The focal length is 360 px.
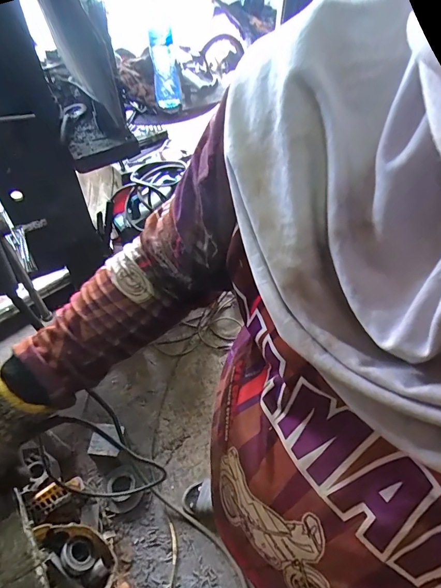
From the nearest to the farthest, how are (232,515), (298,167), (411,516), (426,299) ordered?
(426,299)
(298,167)
(411,516)
(232,515)

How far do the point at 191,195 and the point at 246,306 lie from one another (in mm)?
102

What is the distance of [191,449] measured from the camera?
1.257 m

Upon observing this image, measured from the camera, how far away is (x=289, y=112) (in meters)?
0.192

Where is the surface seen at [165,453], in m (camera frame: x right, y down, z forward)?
(-0.190, 0.556, 1.246)

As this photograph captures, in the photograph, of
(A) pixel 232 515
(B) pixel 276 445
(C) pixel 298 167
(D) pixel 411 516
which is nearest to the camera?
(C) pixel 298 167

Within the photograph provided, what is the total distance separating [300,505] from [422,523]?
0.258ft

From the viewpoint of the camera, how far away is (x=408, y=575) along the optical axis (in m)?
0.232

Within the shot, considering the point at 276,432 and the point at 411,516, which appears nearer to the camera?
the point at 411,516

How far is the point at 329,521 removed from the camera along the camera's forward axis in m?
0.250

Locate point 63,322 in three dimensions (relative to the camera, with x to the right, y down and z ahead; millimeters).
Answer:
(-155, 28, 353)

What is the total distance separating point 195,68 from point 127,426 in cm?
128.4

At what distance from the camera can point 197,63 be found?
4.079 ft

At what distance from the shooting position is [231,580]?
1030 mm

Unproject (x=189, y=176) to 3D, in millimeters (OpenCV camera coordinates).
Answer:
(-25, -96, 292)

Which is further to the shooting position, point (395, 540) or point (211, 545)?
point (211, 545)

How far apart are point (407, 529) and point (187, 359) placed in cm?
126.8

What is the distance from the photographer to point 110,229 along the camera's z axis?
4.801 ft

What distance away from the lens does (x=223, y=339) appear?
5.111ft

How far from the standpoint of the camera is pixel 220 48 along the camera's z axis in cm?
240.2

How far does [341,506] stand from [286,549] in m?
0.059

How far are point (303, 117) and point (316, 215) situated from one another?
2.03 inches

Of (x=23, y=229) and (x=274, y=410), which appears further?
(x=23, y=229)
